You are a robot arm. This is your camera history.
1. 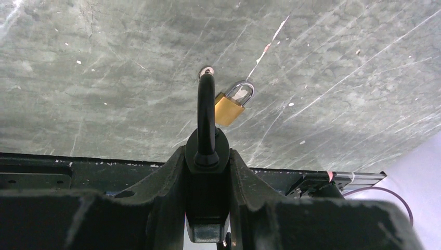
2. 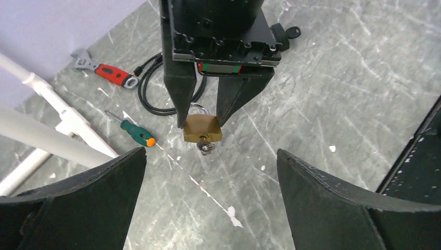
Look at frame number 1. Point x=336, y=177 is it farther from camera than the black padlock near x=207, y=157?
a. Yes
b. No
a
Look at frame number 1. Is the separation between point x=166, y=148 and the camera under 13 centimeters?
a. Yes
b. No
b
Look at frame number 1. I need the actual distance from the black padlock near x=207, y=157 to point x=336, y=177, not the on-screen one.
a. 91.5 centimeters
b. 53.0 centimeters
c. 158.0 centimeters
b
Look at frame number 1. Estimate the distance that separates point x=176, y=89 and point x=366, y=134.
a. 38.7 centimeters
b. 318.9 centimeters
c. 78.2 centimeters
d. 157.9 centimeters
a
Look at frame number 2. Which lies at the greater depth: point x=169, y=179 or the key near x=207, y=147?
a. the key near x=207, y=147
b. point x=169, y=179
b
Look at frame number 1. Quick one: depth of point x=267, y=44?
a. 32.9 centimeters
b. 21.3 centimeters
b
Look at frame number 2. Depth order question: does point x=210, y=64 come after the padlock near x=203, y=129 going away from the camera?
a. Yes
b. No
b
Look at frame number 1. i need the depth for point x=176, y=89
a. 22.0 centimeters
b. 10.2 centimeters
a
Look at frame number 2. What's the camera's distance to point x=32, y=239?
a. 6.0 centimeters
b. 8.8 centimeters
a
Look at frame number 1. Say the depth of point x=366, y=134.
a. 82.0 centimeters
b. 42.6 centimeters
b
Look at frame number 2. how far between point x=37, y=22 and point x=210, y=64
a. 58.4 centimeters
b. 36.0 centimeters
a
